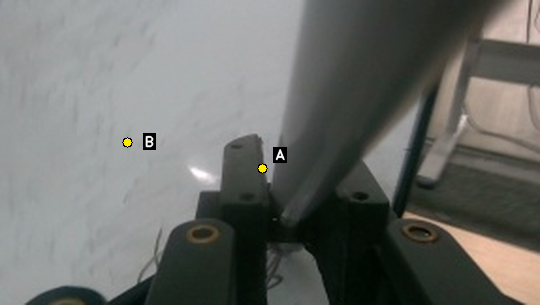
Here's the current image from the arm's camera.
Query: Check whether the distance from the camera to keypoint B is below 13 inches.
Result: yes
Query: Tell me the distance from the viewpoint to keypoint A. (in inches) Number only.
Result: 3.6
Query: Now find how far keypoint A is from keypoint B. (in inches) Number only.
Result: 3.3
